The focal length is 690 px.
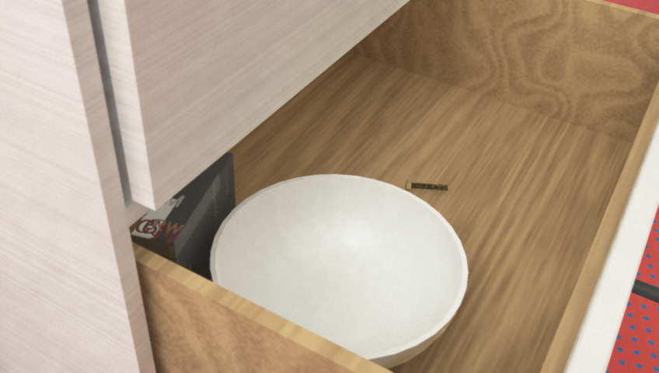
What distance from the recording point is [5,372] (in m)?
0.441

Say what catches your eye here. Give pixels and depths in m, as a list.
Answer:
- bowl [346, 263]: 0.465 m
- bolt [425, 186]: 0.532 m

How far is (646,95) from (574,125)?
0.218ft

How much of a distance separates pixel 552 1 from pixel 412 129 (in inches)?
6.09

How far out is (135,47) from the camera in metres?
0.232

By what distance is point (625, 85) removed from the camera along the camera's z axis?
57.5 centimetres

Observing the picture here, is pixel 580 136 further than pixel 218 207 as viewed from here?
Yes

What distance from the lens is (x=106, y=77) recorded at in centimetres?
24.9

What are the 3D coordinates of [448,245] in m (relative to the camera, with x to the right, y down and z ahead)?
(0.074, 0.037, 0.429)

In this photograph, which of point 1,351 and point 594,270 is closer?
point 594,270

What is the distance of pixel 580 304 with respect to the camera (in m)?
0.303

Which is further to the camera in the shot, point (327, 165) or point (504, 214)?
point (327, 165)

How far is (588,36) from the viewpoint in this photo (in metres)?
0.569

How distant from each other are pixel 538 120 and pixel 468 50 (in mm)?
89

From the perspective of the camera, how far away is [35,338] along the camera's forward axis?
0.381 metres

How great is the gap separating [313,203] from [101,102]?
0.239m

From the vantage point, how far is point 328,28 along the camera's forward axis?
35.4 cm

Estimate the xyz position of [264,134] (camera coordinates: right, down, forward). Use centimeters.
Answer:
(-5.5, -4.4, 58.3)
